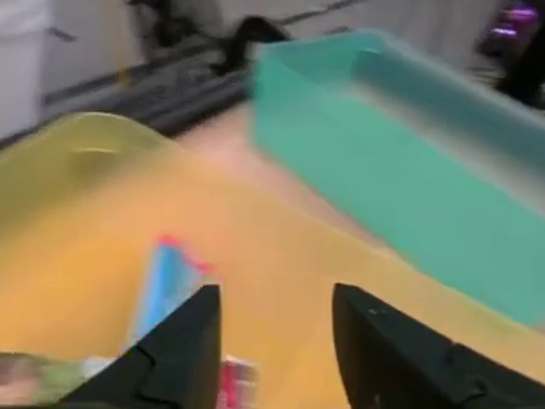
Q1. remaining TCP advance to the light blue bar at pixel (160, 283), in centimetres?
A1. Approximately 8.6 cm.

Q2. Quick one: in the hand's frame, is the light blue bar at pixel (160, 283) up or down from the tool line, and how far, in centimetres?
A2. 4.2 cm down.

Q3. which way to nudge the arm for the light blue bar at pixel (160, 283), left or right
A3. Left.

